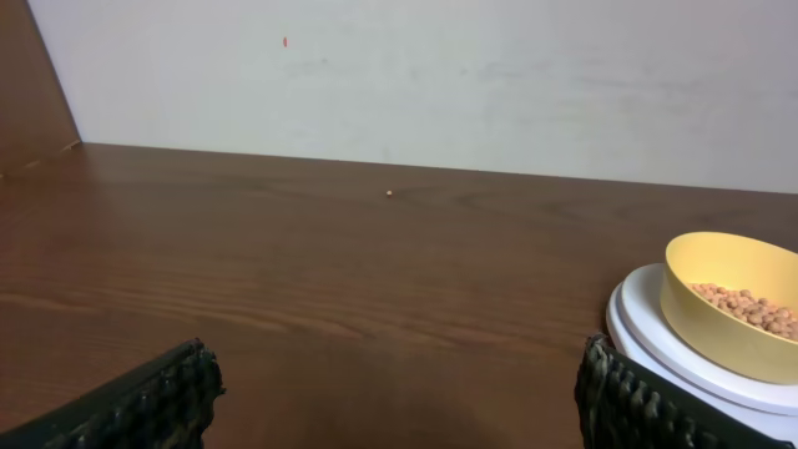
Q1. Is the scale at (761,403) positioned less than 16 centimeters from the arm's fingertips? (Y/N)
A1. N

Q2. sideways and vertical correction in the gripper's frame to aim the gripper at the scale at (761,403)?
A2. Right: 219 millimeters, down: 133 millimeters

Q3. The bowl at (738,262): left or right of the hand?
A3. Right

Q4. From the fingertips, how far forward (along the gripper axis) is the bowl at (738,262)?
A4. 197 millimeters

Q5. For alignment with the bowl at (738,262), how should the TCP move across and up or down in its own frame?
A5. Right: 262 millimeters, down: 91 millimeters

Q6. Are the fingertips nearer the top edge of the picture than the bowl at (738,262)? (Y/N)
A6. N

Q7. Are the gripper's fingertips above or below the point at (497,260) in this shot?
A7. Below

